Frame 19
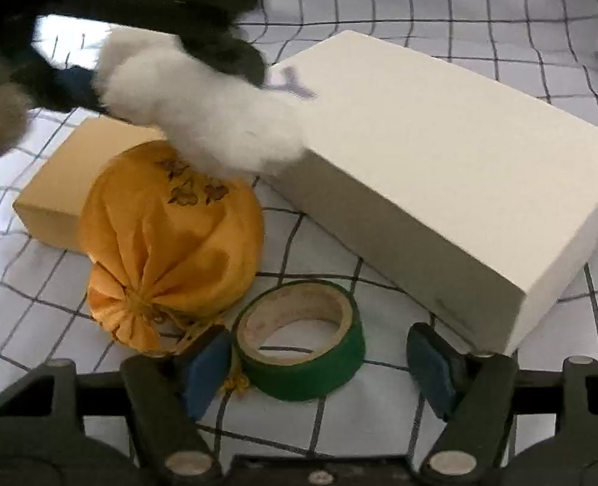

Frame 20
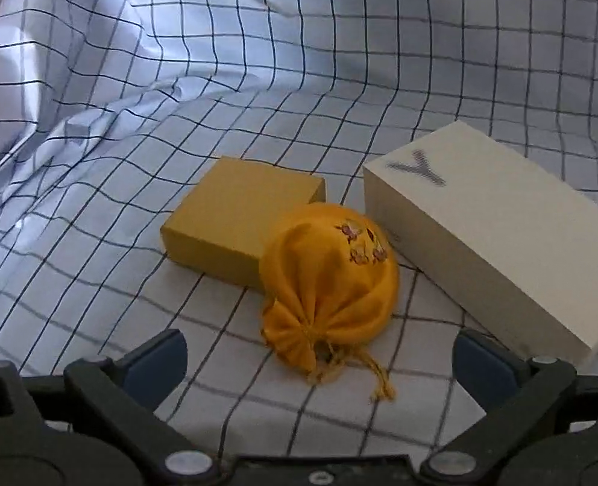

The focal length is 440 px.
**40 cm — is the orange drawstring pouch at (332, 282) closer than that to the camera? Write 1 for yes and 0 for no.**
1

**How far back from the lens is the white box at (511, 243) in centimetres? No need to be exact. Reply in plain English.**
I'd say 22 cm.

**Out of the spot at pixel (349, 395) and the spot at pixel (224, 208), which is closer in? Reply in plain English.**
Pretty sure it's the spot at pixel (349, 395).

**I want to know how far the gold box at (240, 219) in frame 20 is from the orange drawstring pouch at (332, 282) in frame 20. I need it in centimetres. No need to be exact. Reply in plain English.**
9 cm

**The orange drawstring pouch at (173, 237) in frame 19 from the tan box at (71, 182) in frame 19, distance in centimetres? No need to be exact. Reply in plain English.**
Somewhere around 10 cm.

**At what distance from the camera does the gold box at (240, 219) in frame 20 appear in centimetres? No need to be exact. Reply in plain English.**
It's about 28 cm away.

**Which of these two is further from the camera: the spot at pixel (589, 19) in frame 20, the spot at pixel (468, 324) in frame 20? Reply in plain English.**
The spot at pixel (589, 19) in frame 20 is further away.

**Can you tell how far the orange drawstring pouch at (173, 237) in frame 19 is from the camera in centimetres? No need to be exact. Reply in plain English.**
The depth is 17 cm.

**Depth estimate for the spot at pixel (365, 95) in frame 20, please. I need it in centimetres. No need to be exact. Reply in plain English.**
Looks like 44 cm.

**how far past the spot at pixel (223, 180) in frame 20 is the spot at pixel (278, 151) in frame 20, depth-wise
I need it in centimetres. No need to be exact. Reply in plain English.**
Depth difference is 8 cm.

